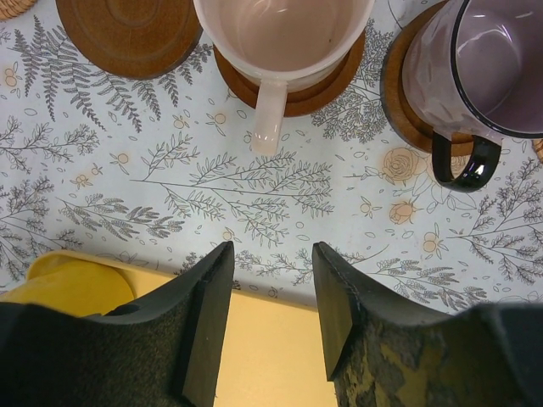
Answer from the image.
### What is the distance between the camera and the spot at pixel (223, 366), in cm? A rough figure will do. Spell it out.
thirty-one centimetres

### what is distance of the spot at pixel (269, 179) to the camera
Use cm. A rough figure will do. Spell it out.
twenty-seven centimetres

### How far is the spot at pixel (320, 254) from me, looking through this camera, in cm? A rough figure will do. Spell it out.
thirteen centimetres

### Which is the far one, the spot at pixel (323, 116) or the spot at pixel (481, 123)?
the spot at pixel (323, 116)

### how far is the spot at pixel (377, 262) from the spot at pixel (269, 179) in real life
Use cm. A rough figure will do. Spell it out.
twelve centimetres

